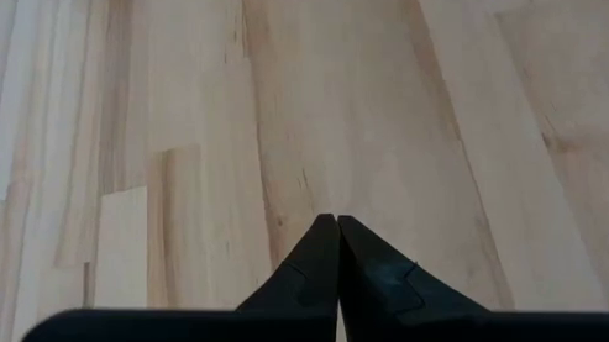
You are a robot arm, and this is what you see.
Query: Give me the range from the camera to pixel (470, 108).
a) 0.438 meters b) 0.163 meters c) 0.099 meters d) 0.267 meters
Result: d
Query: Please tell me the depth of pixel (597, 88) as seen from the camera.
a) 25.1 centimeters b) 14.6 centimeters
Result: a
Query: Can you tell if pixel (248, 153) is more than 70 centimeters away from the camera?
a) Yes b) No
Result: b
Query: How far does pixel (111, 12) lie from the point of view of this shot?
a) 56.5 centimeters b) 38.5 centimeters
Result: b
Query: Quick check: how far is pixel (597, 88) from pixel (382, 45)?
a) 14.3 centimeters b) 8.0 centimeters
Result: a
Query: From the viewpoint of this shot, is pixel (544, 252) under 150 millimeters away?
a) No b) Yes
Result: a
